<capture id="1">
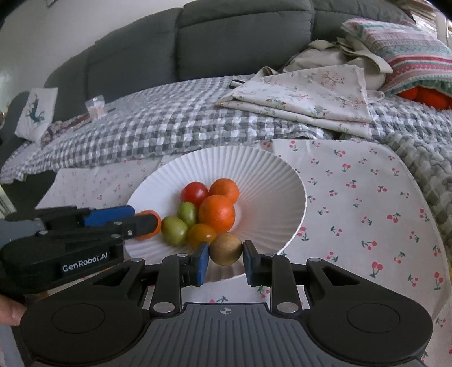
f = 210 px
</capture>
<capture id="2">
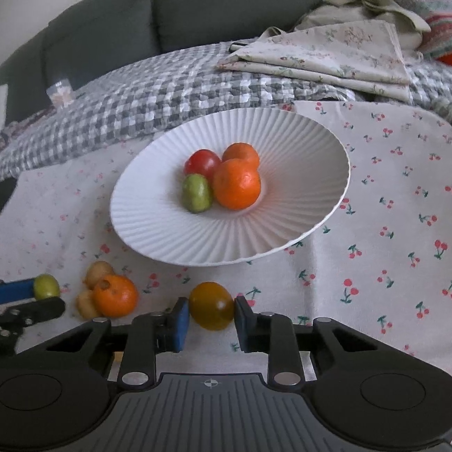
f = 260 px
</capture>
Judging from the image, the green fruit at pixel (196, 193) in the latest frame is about three centimetres long.
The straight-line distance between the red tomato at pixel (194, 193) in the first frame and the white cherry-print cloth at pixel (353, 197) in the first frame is nineteen centimetres.
